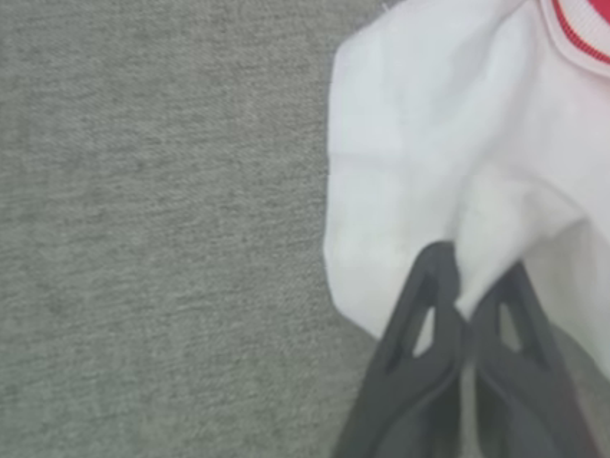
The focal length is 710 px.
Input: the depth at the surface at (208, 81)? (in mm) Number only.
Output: 178
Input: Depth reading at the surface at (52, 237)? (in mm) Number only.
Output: 169
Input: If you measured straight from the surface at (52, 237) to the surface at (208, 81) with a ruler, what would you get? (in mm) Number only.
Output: 49
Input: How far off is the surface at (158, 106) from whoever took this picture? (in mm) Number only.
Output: 177
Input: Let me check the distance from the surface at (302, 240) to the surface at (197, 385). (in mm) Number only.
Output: 37
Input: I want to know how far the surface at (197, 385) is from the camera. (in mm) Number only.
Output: 157
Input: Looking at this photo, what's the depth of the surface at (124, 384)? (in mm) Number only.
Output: 158
